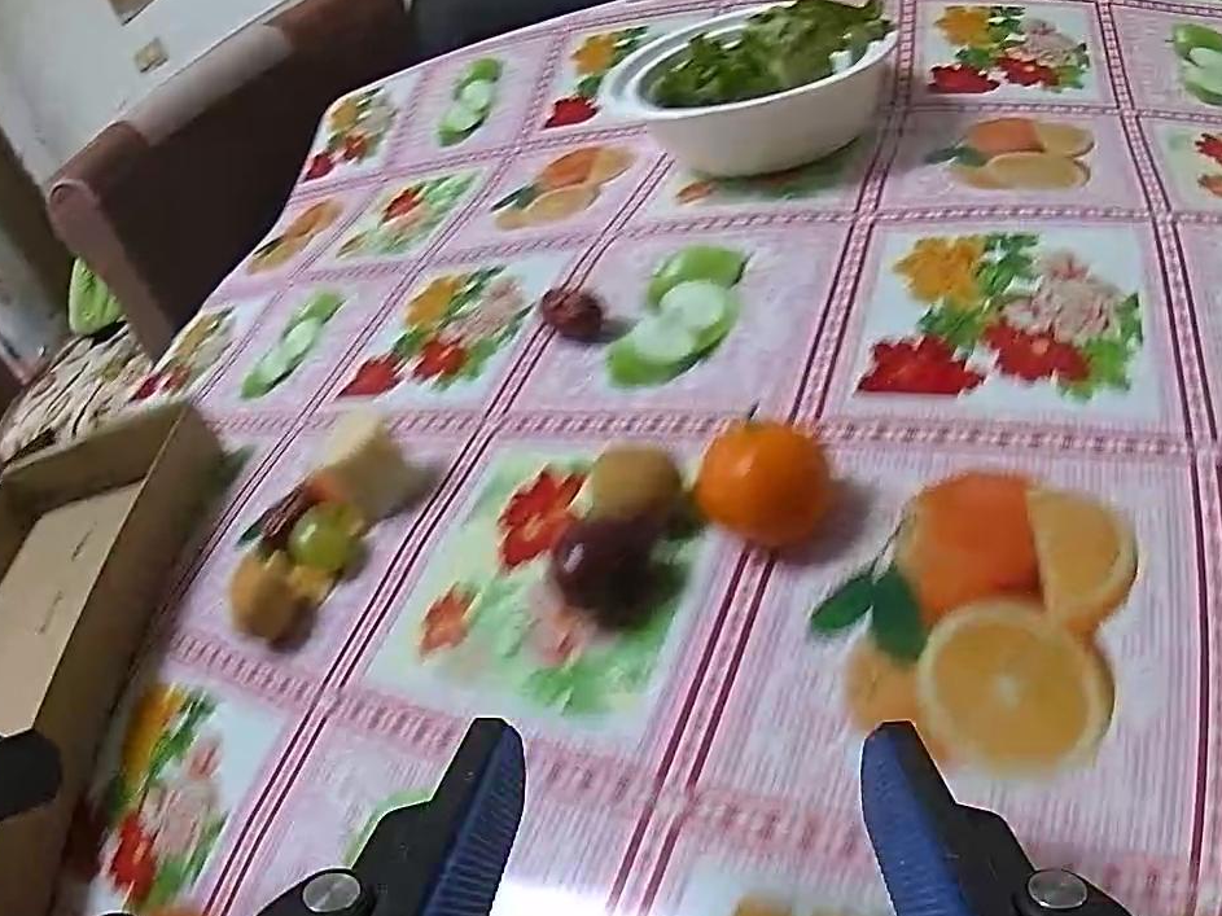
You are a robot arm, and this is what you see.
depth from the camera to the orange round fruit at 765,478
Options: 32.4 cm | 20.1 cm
20.1 cm
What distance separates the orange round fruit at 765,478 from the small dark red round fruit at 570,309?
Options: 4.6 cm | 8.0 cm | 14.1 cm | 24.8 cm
14.1 cm
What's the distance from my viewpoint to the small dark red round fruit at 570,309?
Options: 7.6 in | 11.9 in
11.9 in
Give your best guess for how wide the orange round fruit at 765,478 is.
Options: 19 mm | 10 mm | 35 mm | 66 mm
35 mm
